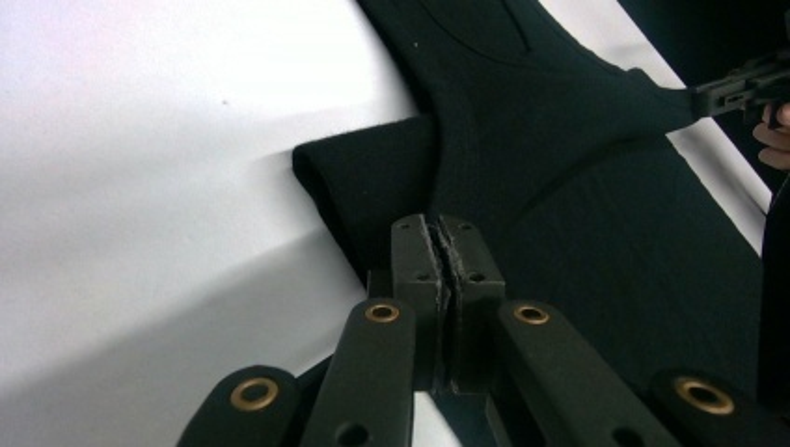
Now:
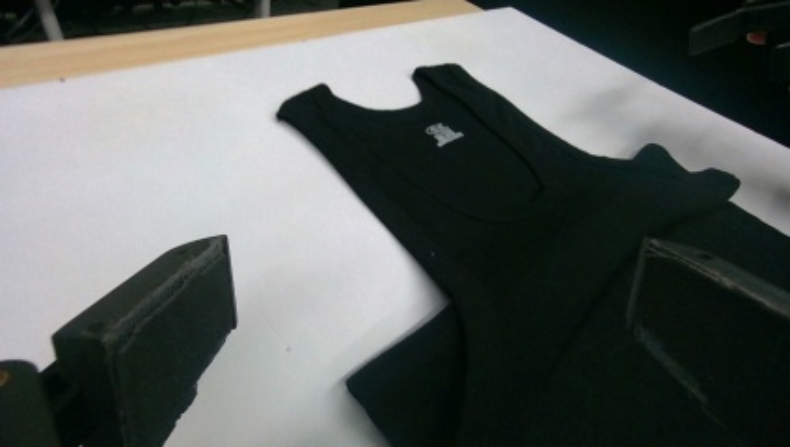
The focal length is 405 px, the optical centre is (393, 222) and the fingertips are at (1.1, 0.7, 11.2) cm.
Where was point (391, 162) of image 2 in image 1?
out of view
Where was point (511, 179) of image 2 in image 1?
[502, 30]
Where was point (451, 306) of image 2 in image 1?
[422, 113]
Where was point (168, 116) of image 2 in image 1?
out of view
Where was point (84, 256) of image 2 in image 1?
out of view
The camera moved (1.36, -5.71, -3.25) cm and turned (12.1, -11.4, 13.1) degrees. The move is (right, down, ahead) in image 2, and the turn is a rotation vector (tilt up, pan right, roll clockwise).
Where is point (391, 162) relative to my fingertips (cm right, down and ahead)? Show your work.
In image 1: out of view, so can't triangulate
Depth by eye ≈ 28.6 cm
Right of the camera = (x − centre x) × depth / focal length = (391 − 393) × 28.6 / 405 = -0.1 cm
Down from the camera = (y − centre y) × depth / focal length = (162 − 222) × 28.6 / 405 = -4.2 cm
Offset = (right, down, depth) − fingertips = (-0.1, -4.2, 28.6) − (1.1, 0.7, 11.2) = (-1.2, -4.9, 17.4) cm
Between the fingers? no
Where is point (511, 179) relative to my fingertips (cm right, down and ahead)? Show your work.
In image 1: (502, 30)
Lens distortion: small
With the camera's turn undone = (502, 30) rotated by (-12.1, 11.4, -13.1) degrees = (543, 90)
Shift in y = 90 − 179 = -89 px
Pixels from centre = 90 − 222 = -132 px
Depth = (focal length × move down − pixels from centre × move ahead) / shift = (405 × (-5.71) − (-132) × (-3.25)) / (-89) = (-2312.55 − 429) / (-89) = -2741.55 / (-89) = 30.8 cm
Right of the camera = (x − centre x) × depth / focal length = (511 − 393) × 30.8 / 405 = 9.0 cm
Down from the camera = (y − centre y) × depth / focal length = (179 − 222) × 30.8 / 405 = -3.3 cm
Offset = (right, down, depth) − fingertips = (9.0, -3.3, 30.8) − (1.1, 0.7, 11.2) = (7.9, -4.0, 19.6) cm
Between the fingers? no
